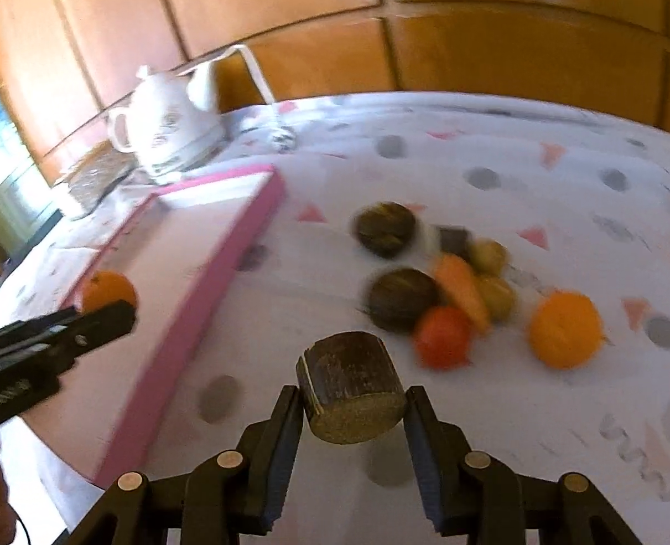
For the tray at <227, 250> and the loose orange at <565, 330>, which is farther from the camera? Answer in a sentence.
Depth comparison of the tray at <227, 250> and the loose orange at <565, 330>: the farther is the tray.

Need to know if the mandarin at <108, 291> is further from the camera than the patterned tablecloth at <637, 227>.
no

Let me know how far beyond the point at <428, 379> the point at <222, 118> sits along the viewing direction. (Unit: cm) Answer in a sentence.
The extra depth of the point at <222, 118> over the point at <428, 379> is 38.4 centimetres.

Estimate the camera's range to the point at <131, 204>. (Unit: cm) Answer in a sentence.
In this image, the depth of the point at <131, 204> is roughly 44.5 centimetres.

